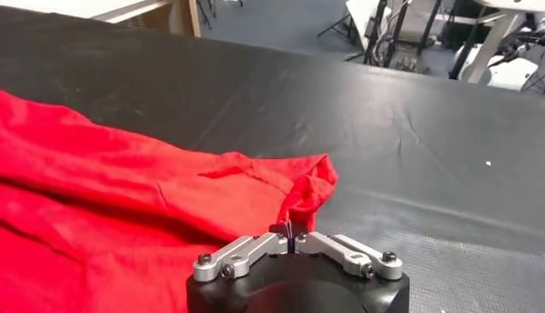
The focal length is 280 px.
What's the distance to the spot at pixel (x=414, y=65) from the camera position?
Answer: It's roughly 255.9 centimeters from the lens.
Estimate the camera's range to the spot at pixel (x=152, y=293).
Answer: The camera is 23.5 centimeters from the spot at pixel (x=152, y=293).
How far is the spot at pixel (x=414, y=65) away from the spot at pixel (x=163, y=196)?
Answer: Roughly 284.6 centimeters in a straight line.
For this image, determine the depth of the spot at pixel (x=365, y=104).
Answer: The spot at pixel (x=365, y=104) sits about 43.9 centimeters away.
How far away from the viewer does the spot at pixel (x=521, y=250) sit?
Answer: Approximately 25.6 centimeters.
